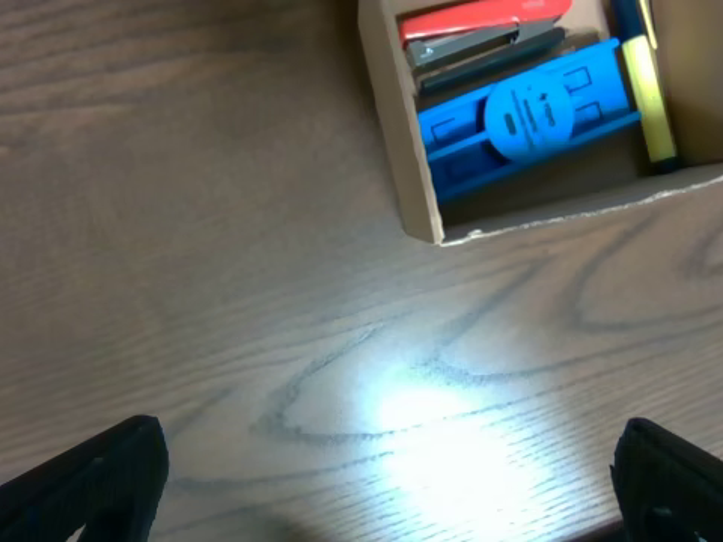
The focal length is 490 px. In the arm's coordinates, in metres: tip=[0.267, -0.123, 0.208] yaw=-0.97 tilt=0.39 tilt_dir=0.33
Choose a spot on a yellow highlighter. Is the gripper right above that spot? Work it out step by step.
Yellow highlighter: pixel (634, 30)
Going straight down, the gripper lands at: (346, 296)
Error right in the image ≈ 0.170 m
Error up in the image ≈ 0.165 m
Image right, in the arm's axes = (cos(yaw), sin(yaw)) = (cos(-0.97), sin(-0.97)) = (0.565, -0.825)
Image up, in the arm's axes = (-sin(yaw), cos(yaw)) = (0.825, 0.565)
Move = error right * image right + error up * image up = 0.170 * (0.565, -0.825) + 0.165 * (0.825, 0.565) = (0.232, -0.047) m
Goal = tip + move = (0.267, -0.123) + (0.232, -0.047) = (0.499, -0.170) m
Distance to move = sqrt(0.232^2 + (-0.047)^2) = 0.237 m
Lined up (within 0.02 m)? 0.237 >= 0.02, so no
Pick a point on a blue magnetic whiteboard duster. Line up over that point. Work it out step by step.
Blue magnetic whiteboard duster: pixel (538, 113)
Going straight down, the gripper lands at: (346, 296)
Error right in the image ≈ 0.108 m
Error up in the image ≈ 0.112 m
Image right, in the arm's axes = (cos(yaw), sin(yaw)) = (cos(-0.97), sin(-0.97)) = (0.565, -0.825)
Image up, in the arm's axes = (-sin(yaw), cos(yaw)) = (0.825, 0.565)
Move = error right * image right + error up * image up = 0.108 * (0.565, -0.825) + 0.112 * (0.825, 0.565) = (0.153, -0.026) m
Goal = tip + move = (0.267, -0.123) + (0.153, -0.026) = (0.420, -0.149) m
Distance to move = sqrt(0.153^2 + (-0.026)^2) = 0.155 m
Lined up to begin with (within 0.02 m)? 0.155 >= 0.02, so no
